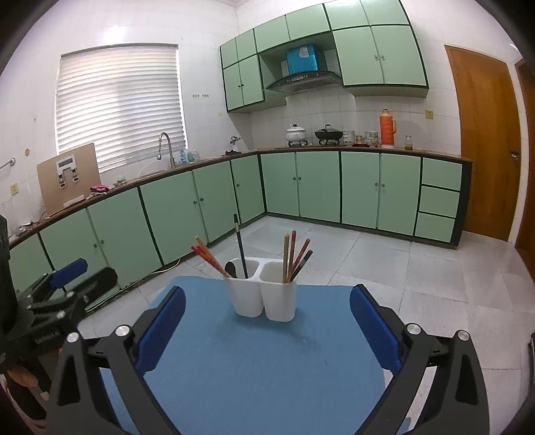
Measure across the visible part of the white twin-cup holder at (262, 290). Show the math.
Physical size ≈ 14.1 cm
Edge pixels: (226, 285), (296, 292)
Apparent size = √((296 − 226)² + (292 − 285)²) = 70 px
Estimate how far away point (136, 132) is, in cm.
153.7
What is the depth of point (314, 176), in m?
1.89
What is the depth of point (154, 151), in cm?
173.6
